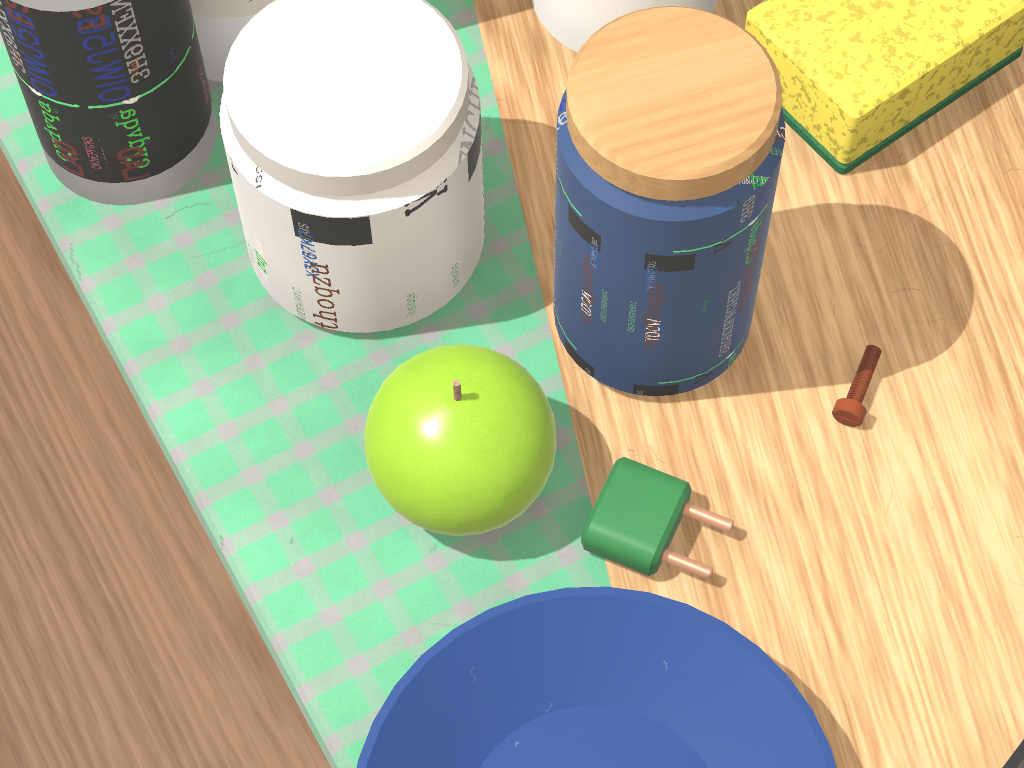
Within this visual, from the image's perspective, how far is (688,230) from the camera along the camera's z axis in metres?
0.63

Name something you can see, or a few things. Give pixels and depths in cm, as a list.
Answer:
- jar (355, 159): 65.7 cm
- bolt (852, 404): 71.4 cm

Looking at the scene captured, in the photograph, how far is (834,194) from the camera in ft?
2.53

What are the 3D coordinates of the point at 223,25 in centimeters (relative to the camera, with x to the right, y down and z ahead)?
(-10.8, -13.4, 76.7)

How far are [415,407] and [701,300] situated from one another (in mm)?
100

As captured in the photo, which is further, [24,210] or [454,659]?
[24,210]

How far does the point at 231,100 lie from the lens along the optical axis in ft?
2.19

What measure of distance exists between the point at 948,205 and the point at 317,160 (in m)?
0.25

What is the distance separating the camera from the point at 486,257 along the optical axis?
75.8 cm

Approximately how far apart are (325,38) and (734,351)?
0.18 meters

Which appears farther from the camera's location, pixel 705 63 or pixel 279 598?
pixel 279 598

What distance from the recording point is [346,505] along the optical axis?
710 mm

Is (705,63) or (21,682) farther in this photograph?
(21,682)

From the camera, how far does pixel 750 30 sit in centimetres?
76.7

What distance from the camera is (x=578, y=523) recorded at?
2.315 ft

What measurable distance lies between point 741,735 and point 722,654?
26mm

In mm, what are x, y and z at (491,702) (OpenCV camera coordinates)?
(-7, 103, 664)

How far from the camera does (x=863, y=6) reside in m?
0.76
